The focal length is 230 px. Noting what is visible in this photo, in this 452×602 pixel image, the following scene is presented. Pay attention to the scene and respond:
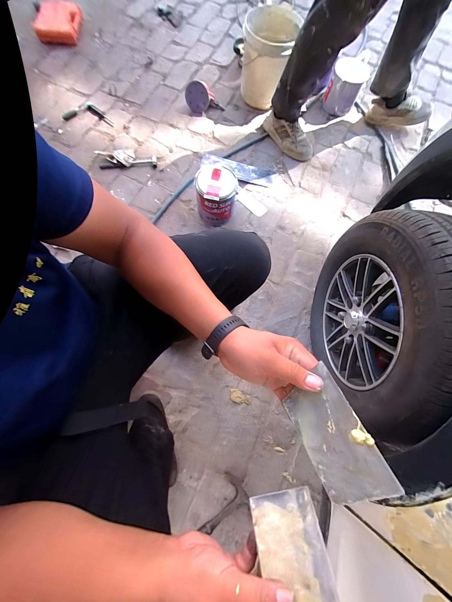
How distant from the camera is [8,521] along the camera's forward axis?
28.5cm

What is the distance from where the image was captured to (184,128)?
113.4cm

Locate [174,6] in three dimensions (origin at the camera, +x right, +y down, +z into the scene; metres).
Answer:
(-0.321, -1.839, 1.454)

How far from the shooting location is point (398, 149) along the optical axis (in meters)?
1.16

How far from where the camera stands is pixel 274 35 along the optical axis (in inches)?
46.56

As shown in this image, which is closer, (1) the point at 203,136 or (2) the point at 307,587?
(2) the point at 307,587

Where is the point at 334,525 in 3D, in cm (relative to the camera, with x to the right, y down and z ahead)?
(21.2, 44.0, 45.8)

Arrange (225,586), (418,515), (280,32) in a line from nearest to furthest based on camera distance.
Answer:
(225,586) < (418,515) < (280,32)

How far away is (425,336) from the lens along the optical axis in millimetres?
391

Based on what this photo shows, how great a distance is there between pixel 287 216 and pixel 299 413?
929 millimetres

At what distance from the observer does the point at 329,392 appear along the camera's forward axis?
0.27m

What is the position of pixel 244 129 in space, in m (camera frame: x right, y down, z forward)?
(0.095, -0.872, 1.186)

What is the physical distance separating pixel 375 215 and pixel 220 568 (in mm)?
696

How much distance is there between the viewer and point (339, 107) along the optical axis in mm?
1222

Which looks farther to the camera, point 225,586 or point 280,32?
point 280,32

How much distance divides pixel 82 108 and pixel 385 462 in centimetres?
164.6

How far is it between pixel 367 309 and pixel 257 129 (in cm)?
107.5

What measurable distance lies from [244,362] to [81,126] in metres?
1.41

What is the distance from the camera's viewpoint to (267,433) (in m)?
0.79

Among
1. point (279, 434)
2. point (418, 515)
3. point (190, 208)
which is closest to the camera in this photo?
point (418, 515)

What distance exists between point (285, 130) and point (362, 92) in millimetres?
652

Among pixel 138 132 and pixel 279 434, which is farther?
pixel 138 132

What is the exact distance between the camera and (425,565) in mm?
272
